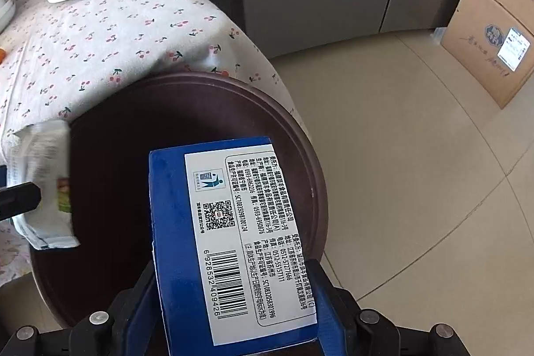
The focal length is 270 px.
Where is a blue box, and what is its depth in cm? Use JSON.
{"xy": [233, 238], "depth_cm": 10.0}
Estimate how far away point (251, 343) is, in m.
0.084
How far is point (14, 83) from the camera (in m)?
0.236
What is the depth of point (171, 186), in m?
0.109
